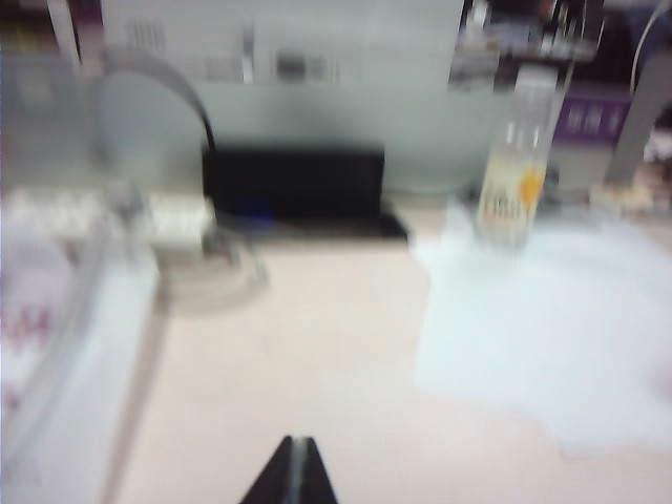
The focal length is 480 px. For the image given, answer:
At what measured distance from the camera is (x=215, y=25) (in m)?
0.721

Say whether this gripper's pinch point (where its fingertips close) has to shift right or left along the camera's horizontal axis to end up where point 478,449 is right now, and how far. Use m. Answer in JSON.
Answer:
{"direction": "right", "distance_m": 0.094}

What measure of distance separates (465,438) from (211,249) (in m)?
0.315

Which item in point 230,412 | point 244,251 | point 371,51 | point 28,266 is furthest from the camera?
point 371,51

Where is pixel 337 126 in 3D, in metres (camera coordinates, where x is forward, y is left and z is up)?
(0.634, 0.010, 0.169)

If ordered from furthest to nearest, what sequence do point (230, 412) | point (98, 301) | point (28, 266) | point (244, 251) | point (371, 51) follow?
point (371, 51), point (244, 251), point (28, 266), point (98, 301), point (230, 412)

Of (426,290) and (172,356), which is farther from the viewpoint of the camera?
(426,290)

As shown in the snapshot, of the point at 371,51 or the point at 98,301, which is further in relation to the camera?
the point at 371,51

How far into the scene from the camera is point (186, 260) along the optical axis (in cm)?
47.6

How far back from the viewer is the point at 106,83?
55.4 cm

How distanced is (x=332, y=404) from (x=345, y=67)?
1.868 feet

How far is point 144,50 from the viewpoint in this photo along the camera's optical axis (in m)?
0.742

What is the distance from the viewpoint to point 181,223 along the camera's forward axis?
47.2 cm

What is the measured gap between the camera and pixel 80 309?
0.347 metres

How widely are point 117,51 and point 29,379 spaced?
62.2 centimetres

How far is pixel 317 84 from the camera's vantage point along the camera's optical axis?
1.974 ft

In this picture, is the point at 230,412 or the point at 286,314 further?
the point at 286,314

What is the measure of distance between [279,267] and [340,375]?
169 mm

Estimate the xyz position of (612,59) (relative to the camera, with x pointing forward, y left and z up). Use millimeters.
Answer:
(700, -392, 284)

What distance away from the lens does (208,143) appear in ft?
1.916

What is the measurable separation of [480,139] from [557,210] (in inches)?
5.97

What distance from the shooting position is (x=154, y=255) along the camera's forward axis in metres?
0.465

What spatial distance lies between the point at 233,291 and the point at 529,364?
0.264 meters

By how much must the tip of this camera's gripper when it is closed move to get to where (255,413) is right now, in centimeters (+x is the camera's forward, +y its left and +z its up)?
(22.1, 5.0, -6.8)

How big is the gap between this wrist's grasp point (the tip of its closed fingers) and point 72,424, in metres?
0.238

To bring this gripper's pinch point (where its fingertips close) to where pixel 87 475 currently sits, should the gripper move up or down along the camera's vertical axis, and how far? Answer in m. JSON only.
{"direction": "down", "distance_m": 0.079}

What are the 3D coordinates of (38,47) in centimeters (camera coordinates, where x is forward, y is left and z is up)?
(74.2, 47.7, 32.0)
